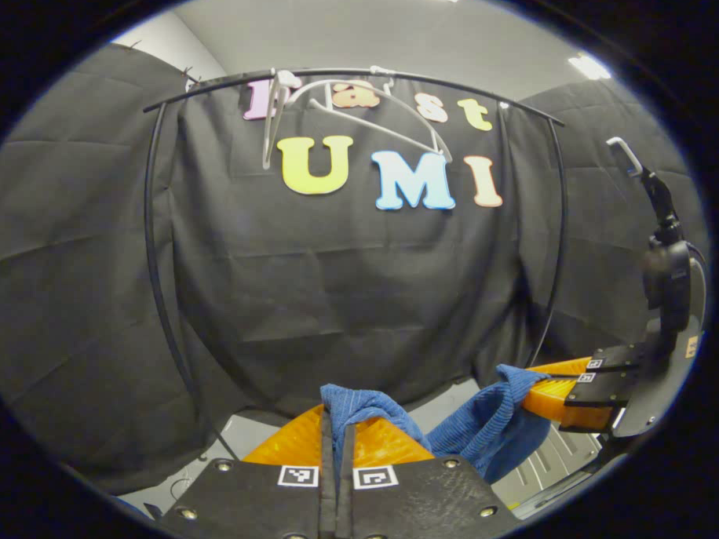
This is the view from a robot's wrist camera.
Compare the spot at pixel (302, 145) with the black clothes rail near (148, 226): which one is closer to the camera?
The black clothes rail near (148, 226)
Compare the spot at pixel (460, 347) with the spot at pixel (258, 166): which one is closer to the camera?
The spot at pixel (258, 166)
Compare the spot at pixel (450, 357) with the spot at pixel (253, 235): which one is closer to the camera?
The spot at pixel (253, 235)
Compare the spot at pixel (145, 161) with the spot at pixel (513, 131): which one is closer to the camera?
The spot at pixel (145, 161)
